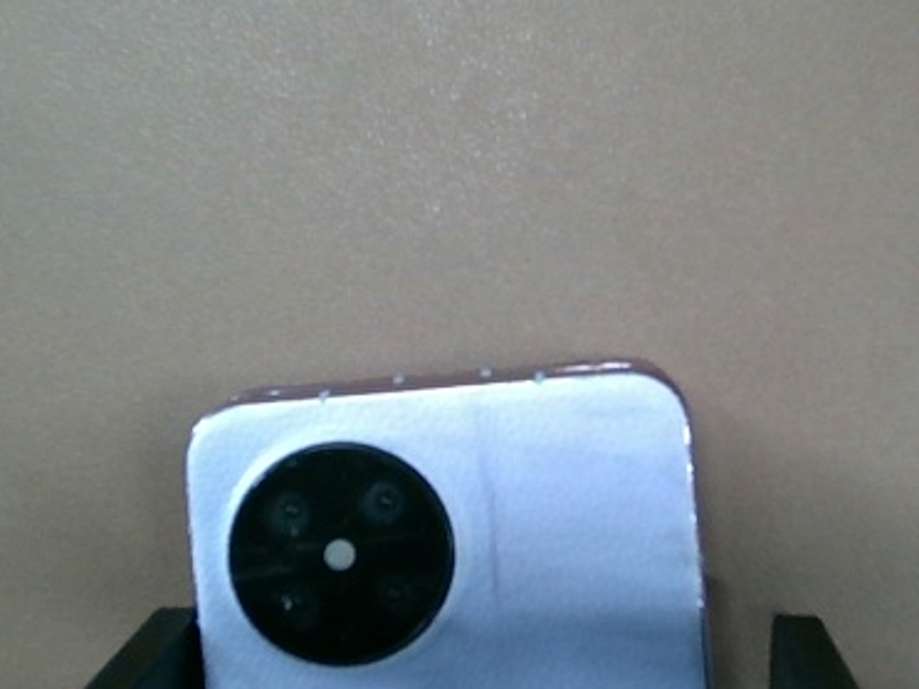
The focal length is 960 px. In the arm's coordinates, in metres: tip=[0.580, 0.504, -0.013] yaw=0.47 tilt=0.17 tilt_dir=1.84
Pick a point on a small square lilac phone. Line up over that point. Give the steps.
Small square lilac phone: pixel (505, 556)
Where the gripper would land: (498, 638)
Error right in the picture ≈ 0.002 m
Error up in the picture ≈ 0.019 m
Picture right, in the arm's axes = (cos(yaw), sin(yaw)) = (cos(0.47), sin(0.47)) = (0.892, 0.453)
Picture up, in the arm's axes = (-sin(yaw), cos(yaw)) = (-0.453, 0.892)
Move = error right × picture right + error up × picture up = 0.002 × (0.892, 0.453) + 0.019 × (-0.453, 0.892) = (-0.007, 0.018) m
Target = tip + move = (0.580, 0.504) + (-0.007, 0.018) = (0.573, 0.522) m
Distance to move = √((-0.007)² + 0.018²) = 0.019 m
Already lined up (within 0.02 m)? 0.019 < 0.02, so yes
